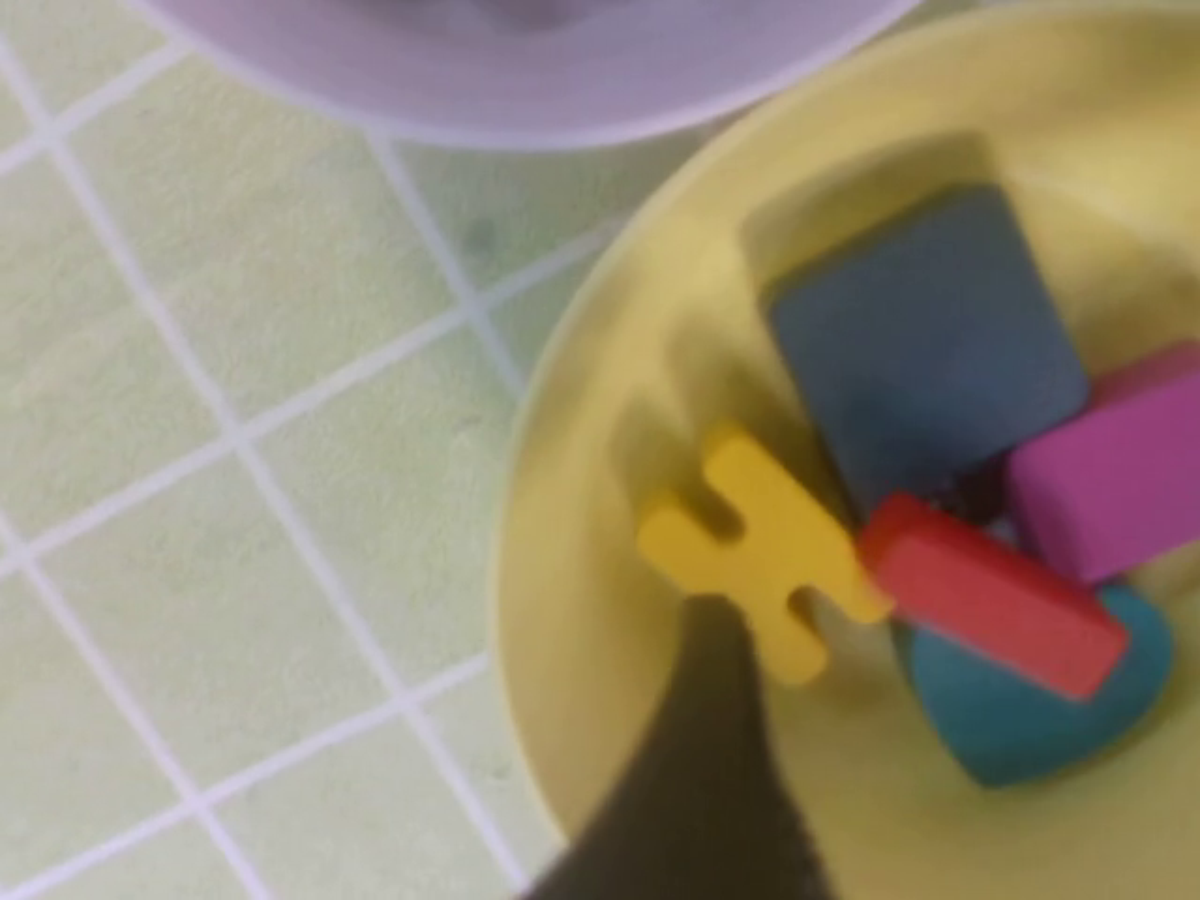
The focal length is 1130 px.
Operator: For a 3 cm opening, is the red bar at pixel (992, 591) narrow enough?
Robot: yes
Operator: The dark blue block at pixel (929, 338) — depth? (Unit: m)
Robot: Close to 0.147 m.
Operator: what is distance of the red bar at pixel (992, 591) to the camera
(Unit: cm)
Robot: Approximately 14.3 cm.
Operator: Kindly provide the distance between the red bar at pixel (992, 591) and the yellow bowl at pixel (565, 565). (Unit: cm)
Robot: About 5.4 cm apart.
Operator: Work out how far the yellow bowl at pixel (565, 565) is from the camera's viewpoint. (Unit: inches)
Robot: It's roughly 5.8 in from the lens.
